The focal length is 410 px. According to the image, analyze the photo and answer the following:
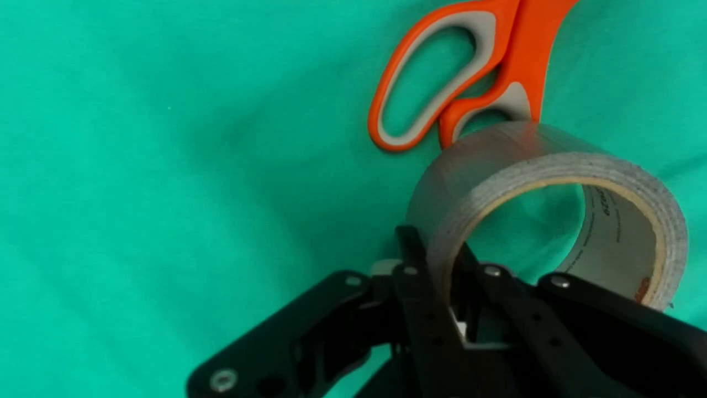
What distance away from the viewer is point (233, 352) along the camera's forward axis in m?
0.09

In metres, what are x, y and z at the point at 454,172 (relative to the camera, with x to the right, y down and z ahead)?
(0.037, -0.010, 0.151)

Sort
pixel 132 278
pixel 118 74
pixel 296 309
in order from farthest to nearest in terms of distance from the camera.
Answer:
pixel 132 278 → pixel 118 74 → pixel 296 309

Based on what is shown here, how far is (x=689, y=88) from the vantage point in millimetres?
194

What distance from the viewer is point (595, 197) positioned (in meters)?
0.18

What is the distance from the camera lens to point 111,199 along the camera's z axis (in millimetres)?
196

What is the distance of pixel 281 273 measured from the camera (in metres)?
0.21

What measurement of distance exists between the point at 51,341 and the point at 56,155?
0.343ft

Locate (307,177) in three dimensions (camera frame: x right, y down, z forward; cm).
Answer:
(-2.3, -1.1, 19.7)

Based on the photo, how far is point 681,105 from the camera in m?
0.20

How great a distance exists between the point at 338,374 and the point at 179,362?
149 mm

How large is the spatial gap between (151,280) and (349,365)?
138mm

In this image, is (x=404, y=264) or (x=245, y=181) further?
(x=245, y=181)

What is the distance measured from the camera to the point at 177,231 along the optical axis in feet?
0.66

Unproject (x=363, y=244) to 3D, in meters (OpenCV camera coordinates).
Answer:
(0.004, 0.023, 0.208)

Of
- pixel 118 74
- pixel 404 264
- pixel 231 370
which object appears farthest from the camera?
pixel 118 74

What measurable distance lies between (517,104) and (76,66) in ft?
0.64

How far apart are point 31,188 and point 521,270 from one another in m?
0.25

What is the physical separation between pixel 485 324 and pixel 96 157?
0.601 feet

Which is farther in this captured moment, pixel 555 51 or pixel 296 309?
pixel 555 51

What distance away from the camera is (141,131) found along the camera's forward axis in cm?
18.7

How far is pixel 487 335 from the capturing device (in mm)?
114

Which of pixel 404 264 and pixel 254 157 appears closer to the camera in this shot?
pixel 404 264
